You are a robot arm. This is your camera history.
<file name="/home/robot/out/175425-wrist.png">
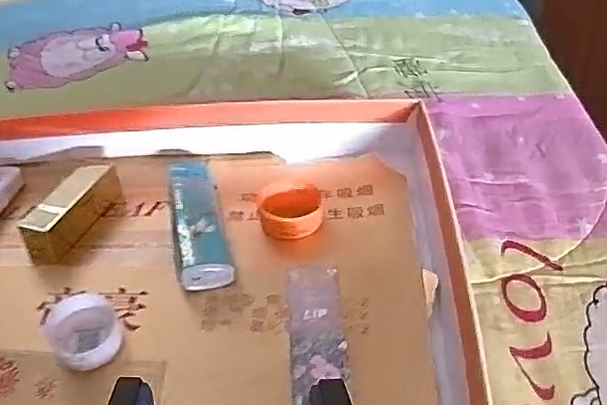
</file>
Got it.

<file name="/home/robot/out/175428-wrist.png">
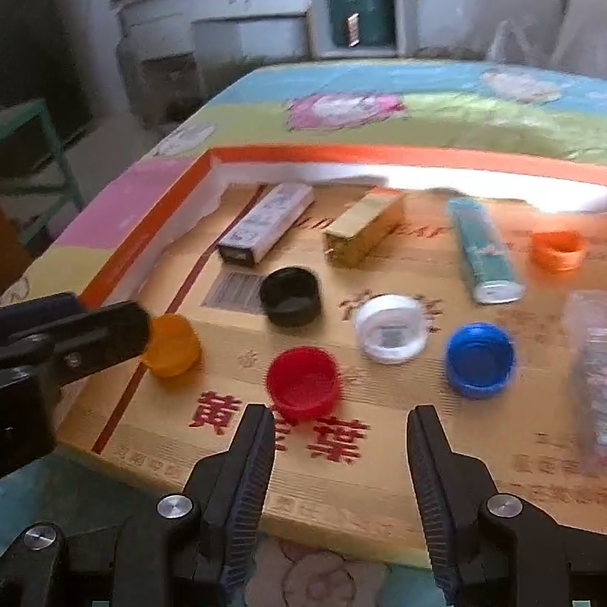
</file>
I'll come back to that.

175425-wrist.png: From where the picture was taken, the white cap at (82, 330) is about 23.2 cm away.
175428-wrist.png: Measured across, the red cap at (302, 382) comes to 3.2 cm.
